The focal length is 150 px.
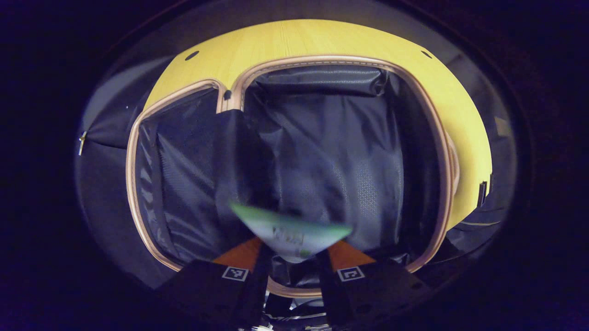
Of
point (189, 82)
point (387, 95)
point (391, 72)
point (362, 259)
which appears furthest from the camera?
point (189, 82)

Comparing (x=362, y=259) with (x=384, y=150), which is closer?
(x=362, y=259)

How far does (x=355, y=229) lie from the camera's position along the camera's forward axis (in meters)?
0.15

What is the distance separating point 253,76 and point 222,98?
0.04 metres

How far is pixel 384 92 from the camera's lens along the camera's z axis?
0.482ft

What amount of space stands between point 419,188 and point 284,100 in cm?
20.7

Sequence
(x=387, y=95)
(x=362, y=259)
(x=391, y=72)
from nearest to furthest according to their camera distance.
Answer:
(x=362, y=259) → (x=391, y=72) → (x=387, y=95)

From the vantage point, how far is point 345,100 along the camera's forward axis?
0.541ft

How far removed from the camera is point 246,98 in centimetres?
13.1

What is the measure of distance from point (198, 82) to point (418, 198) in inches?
11.96

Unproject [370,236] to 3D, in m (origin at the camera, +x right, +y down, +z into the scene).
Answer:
(0.095, 0.097, 0.148)

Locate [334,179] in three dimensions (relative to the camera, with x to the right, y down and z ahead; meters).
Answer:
(0.046, 0.014, 0.162)

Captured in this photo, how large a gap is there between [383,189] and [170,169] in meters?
0.27

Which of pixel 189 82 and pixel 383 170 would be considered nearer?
pixel 383 170

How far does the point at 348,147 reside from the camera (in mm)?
165

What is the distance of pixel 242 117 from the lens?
0.423 ft

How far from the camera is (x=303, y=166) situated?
16.8 cm

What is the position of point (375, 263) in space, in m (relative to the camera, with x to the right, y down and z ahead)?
(0.053, 0.071, 0.066)

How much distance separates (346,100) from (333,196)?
137 millimetres

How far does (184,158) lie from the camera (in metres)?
0.14

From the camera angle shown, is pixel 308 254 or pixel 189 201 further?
pixel 189 201

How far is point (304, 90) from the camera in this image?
6.14 inches

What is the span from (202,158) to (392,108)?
9.87 inches
